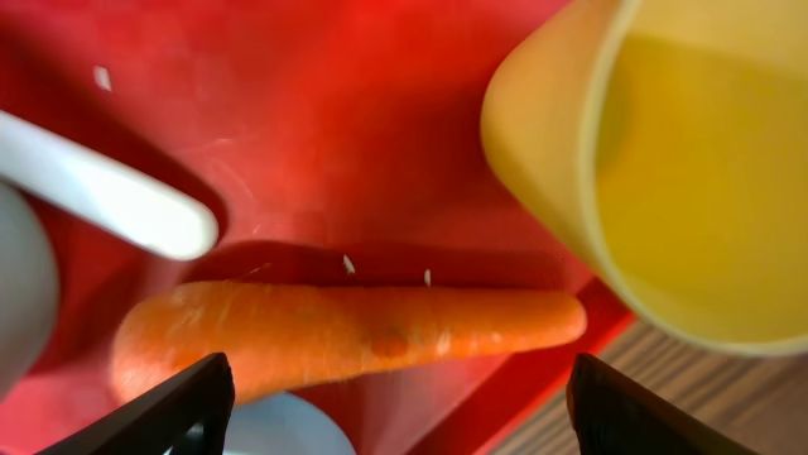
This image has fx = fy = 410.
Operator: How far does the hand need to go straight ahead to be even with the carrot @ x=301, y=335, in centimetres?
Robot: Around 2.4 centimetres.
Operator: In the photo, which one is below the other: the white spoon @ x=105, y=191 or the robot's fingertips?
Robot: The robot's fingertips.
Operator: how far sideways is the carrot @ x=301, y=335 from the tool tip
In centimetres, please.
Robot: 3.0 centimetres left.
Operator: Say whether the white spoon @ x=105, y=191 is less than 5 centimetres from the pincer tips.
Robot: No.
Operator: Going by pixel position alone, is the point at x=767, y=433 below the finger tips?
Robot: Yes.
